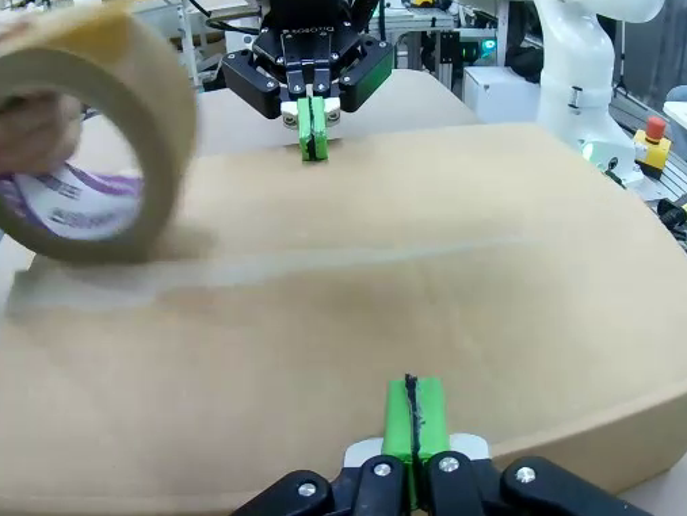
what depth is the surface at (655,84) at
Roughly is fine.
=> 122 in.
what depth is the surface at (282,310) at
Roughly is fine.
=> 8 in.
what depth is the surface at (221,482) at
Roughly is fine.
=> 6 in.
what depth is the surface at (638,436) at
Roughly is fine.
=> 7 in.
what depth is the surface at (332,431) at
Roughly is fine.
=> 6 in.
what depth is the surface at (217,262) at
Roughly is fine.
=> 9 in.
